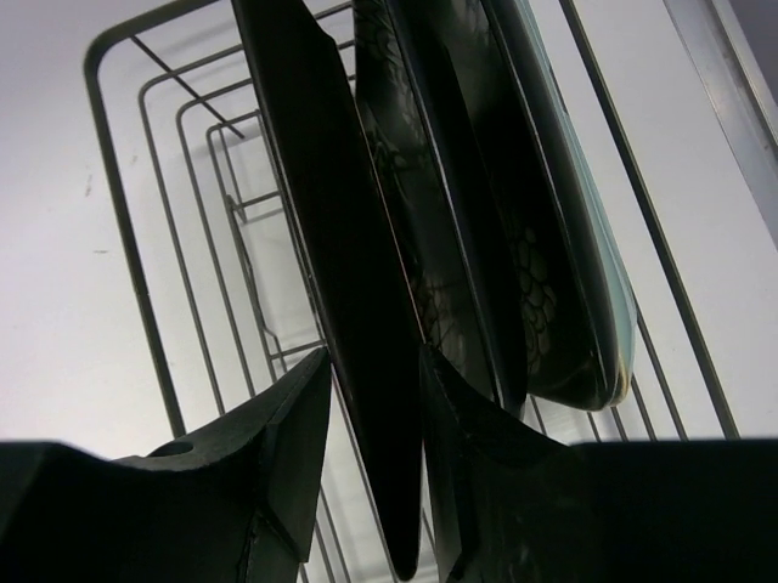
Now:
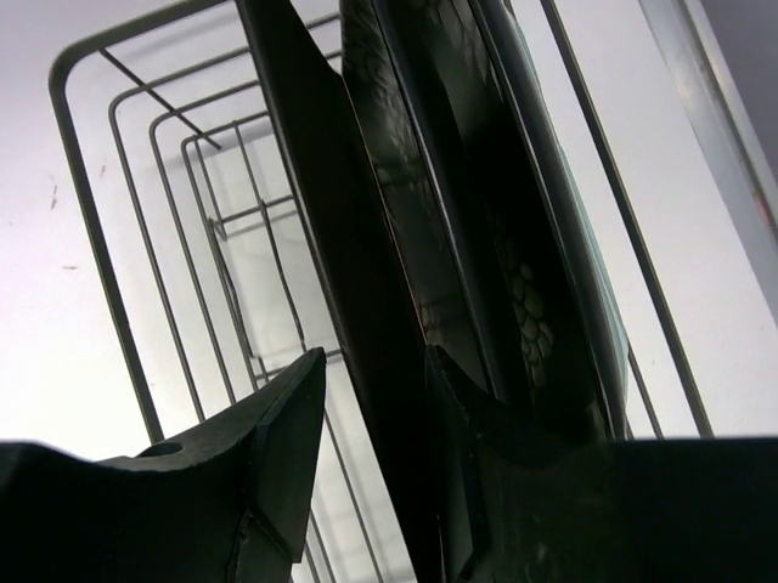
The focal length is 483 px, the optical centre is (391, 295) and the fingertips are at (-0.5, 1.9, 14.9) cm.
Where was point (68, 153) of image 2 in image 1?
[100, 141]
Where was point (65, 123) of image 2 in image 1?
[97, 110]
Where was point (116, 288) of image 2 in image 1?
[141, 273]
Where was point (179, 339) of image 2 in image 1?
[199, 322]
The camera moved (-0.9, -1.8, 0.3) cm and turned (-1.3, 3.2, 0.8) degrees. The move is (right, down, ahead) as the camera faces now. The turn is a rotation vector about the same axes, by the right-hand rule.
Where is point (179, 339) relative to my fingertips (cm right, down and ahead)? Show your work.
Same point in image 1: (199, 322)
Lens distortion: small
Without the rotation = (199, 322) rotated by (1.3, -3.2, -0.8) degrees = (168, 314)
Parallax in y = 314 - 339 = -25 px
Pixels from centre = 314 - 295 = 19 px
Depth = (focal length × move down - pixels from centre × move ahead) / parallax = (483 × (-1.8) - 19 × 0.3) / (-25) = (-869.4 - 5.7) / (-25) = -875.1 / (-25) = 35.0 cm
Right of the camera ≈ -15.5 cm
Down from the camera ≈ 3.3 cm
Offset = (right, down, depth) - fingertips = (-15.5, 3.3, 35.0) - (-0.5, 1.9, 14.9) = (-15.0, 1.4, 20.1) cm
Between the fingers? no
